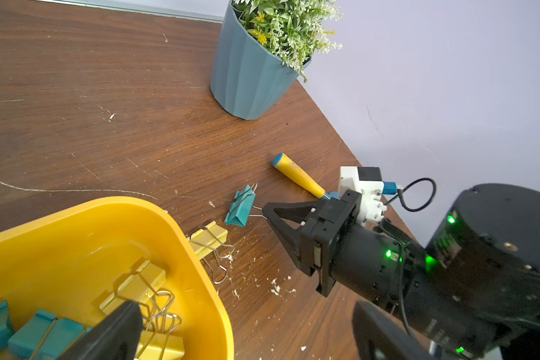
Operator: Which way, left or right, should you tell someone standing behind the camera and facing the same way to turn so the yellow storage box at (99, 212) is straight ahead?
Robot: left
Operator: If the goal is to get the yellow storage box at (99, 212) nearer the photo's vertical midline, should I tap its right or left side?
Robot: left
